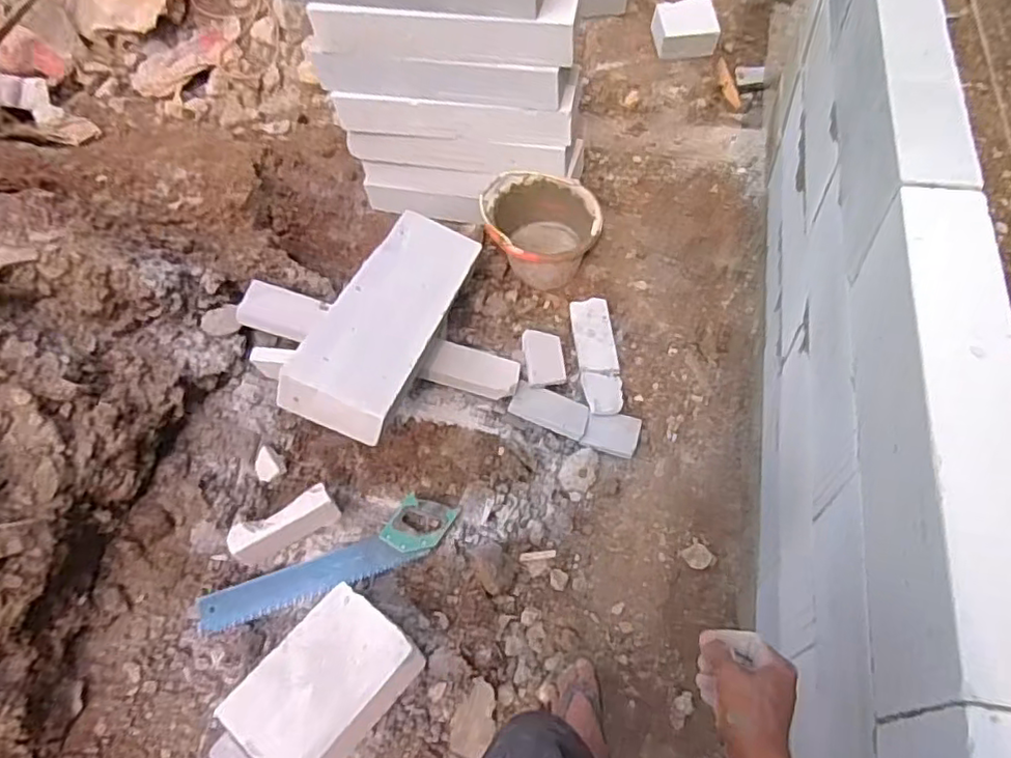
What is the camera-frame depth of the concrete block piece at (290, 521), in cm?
126.6
